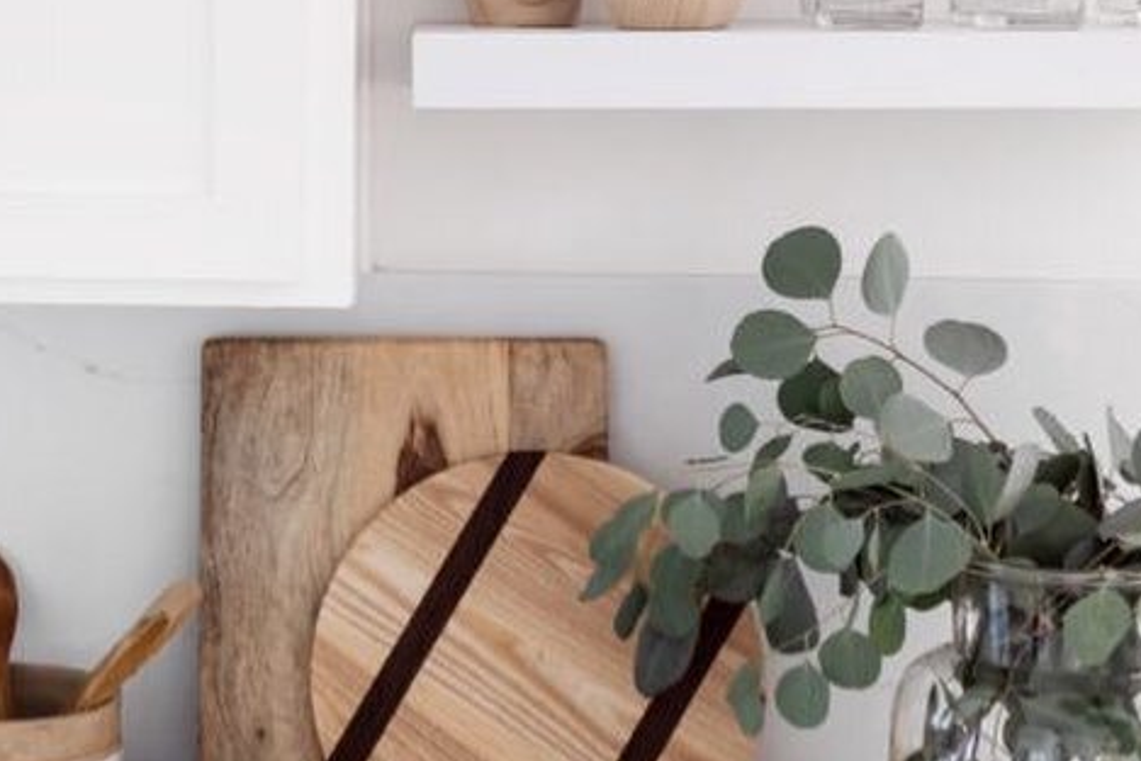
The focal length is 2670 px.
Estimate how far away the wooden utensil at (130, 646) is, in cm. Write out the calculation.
Endpoints: (197, 585), (79, 711)
Actual size ≈ 12.3 cm
Size in pixels = √((197 − 79)² + (711 − 585)²) = 173 px
Distance = focal length × actual size / size in pixels = 2670 × 12.3 / 173 = 189.8 cm
